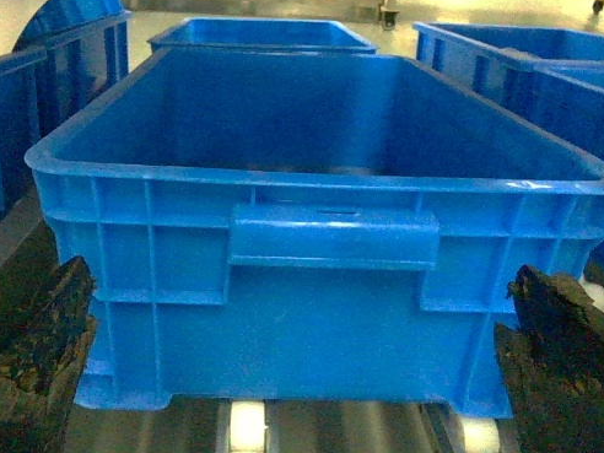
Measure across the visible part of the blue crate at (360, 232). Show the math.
Real size: about 28.7 cm
Edges: (50, 226), (601, 237)
Apparent size = sqrt((601 - 50)^2 + (237 - 226)^2) = 551 px
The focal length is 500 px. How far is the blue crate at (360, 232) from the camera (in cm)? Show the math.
Depth = focal length * real size / apparent size = 500 * 28.7 / 551 = 26.0 cm
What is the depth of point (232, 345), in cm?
28.5
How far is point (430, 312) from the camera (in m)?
0.275
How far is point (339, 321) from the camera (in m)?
0.277
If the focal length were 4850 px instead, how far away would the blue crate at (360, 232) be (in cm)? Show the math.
Depth = focal length * real size / apparent size = 4850 * 28.7 / 551 = 252.6 cm
